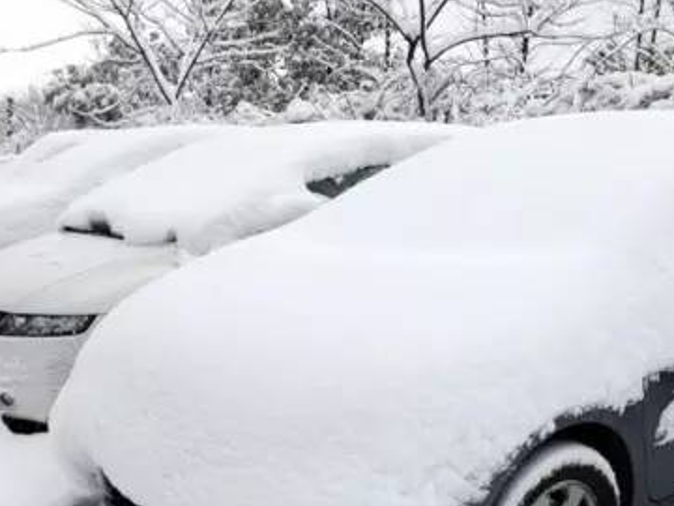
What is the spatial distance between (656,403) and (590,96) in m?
4.76

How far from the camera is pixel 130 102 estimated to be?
26066 millimetres

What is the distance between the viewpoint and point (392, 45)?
69.3 ft

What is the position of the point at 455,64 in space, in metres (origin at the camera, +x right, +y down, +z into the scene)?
(1.56, -2.47, 11.22)

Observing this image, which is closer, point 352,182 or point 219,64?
point 352,182

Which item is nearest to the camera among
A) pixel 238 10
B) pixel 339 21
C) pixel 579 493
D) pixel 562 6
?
pixel 579 493

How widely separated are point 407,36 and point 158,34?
277 inches

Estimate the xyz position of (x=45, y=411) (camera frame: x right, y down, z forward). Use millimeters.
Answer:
(-1320, 720, 3913)

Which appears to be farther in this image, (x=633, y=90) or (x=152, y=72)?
(x=152, y=72)

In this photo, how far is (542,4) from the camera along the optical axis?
1230 cm

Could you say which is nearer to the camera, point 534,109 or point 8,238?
point 8,238

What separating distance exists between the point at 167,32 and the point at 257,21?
44.2ft

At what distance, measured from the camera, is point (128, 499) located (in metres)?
2.54

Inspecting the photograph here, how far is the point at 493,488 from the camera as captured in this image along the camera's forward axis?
222 centimetres

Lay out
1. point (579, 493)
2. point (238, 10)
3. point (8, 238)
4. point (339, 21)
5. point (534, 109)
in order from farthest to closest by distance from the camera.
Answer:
point (339, 21), point (238, 10), point (534, 109), point (8, 238), point (579, 493)

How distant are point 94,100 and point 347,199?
3013cm

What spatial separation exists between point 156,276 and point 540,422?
2580 mm

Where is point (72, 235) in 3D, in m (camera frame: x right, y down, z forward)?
(-1.66, -0.11, 5.43)

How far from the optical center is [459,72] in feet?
37.6

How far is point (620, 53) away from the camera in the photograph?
33.1 ft

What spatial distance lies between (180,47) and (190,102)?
1.05m

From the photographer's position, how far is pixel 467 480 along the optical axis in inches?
85.6

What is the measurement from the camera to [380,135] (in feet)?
17.7
